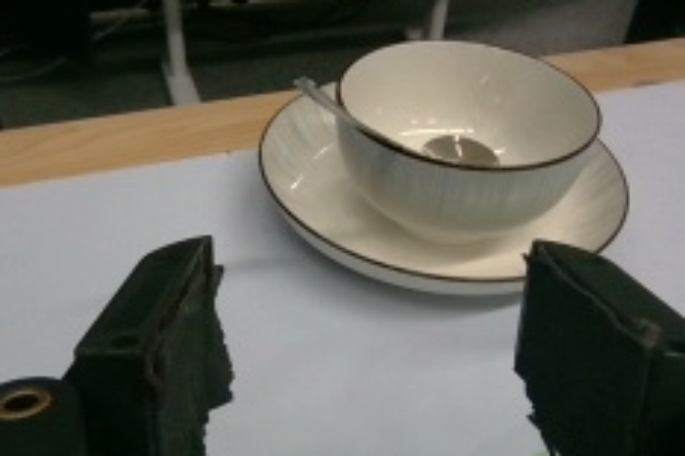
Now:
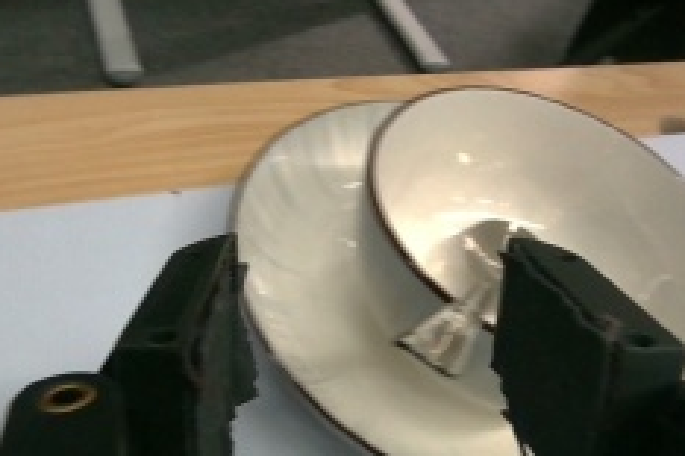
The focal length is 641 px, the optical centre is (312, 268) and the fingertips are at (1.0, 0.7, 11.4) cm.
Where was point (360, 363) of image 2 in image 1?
[367, 233]
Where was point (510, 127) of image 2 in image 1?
[450, 67]
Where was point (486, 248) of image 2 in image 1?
[444, 155]
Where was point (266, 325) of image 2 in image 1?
[293, 217]
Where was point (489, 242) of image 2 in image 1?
[445, 151]
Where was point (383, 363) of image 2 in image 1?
[382, 234]
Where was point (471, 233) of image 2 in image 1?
[430, 146]
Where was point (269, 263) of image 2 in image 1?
[292, 181]
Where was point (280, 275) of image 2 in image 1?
[301, 188]
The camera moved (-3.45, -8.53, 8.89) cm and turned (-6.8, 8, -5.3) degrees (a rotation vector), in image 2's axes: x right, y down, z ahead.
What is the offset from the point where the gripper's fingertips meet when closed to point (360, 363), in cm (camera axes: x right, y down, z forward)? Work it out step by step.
Match in image 1: (367, 233)
Lens distortion: small
With the camera's turn undone = (367, 233) rotated by (6.8, -8, 5.3) degrees = (284, 157)
Shift in y = 157 - 363 = -206 px
Pixels from centre = 157 - 268 = -111 px
Depth = (focal length * move down - pixels from centre * move ahead) / shift = (641 * (-8.53) - (-111) * 8.89) / (-206) = (-5467.73 - (-986.79)) / (-206) = -4480.94 / (-206) = 21.8 cm
Right of the camera = (x - centre x) * depth / focal length = (360 - 312) * 21.8 / 641 = 1.6 cm
Down from the camera = (y - centre y) * depth / focal length = (363 - 268) * 21.8 / 641 = 3.2 cm
Offset = (right, down, depth) - fingertips = (1.6, 3.2, 21.8) - (1.0, 0.7, 11.4) = (0.6, 2.5, 10.4) cm
If I closed now, would that point be between the fingertips? no
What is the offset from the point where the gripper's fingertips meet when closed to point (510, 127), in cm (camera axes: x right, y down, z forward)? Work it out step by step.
Match in image 1: (450, 67)
Lens distortion: small
With the camera's turn undone = (450, 67) rotated by (6.8, -8, 5.3) degrees = (384, -4)
Shift in y = -4 - 127 = -131 px
Pixels from centre = -4 - 268 = -272 px
Depth = (focal length * move down - pixels from centre * move ahead) / shift = (641 * (-8.53) - (-272) * 8.89) / (-131) = (-5467.73 - (-2418.08)) / (-131) = -3049.65 / (-131) = 23.3 cm
Right of the camera = (x - centre x) * depth / focal length = (510 - 312) * 23.3 / 641 = 7.2 cm
Down from the camera = (y - centre y) * depth / focal length = (127 - 268) * 23.3 / 641 = -5.1 cm
Offset = (right, down, depth) - fingertips = (7.2, -5.1, 23.3) - (1.0, 0.7, 11.4) = (6.2, -5.8, 11.9) cm
If I closed now, would that point be between the fingertips? no
